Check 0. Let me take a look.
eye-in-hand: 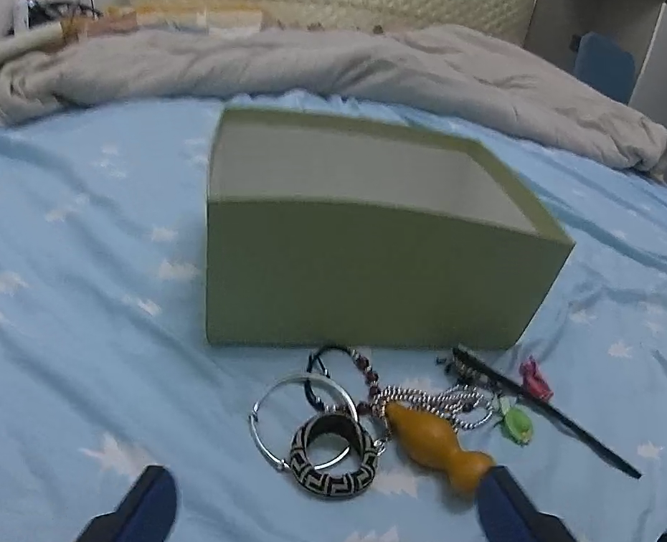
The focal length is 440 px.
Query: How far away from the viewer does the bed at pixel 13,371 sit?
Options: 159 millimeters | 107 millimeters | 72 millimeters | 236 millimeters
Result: 236 millimeters
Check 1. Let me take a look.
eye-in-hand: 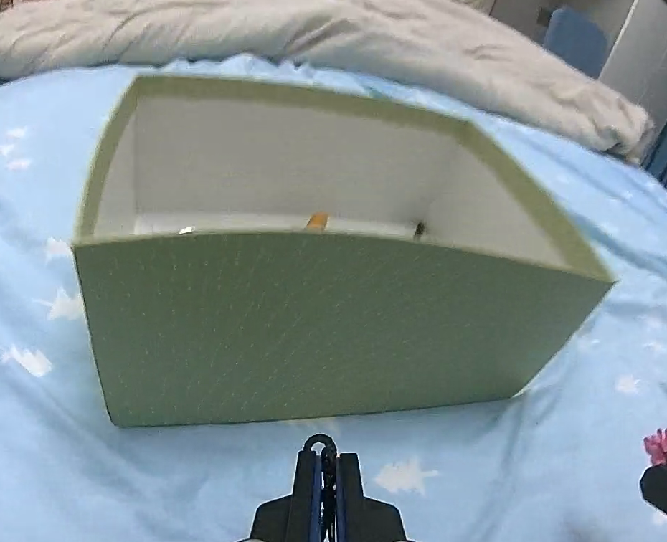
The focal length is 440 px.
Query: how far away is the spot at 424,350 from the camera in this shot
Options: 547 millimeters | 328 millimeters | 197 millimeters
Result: 197 millimeters
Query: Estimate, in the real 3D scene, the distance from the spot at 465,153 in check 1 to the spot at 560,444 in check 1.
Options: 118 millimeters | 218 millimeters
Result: 218 millimeters
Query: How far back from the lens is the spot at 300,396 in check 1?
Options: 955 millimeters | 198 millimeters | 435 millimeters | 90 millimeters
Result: 198 millimeters
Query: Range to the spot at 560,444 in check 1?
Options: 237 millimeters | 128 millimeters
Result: 237 millimeters
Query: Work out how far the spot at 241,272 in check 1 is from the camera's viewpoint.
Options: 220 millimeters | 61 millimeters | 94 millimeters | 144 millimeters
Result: 144 millimeters
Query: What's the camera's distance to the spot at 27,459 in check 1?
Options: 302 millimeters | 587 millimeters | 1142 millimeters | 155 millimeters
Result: 155 millimeters
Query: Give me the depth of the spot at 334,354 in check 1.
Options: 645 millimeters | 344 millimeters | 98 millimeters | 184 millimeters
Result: 184 millimeters
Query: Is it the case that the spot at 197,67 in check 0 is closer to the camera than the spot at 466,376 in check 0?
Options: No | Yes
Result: No
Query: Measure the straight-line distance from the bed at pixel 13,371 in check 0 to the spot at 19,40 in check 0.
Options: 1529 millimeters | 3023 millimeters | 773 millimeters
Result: 1529 millimeters
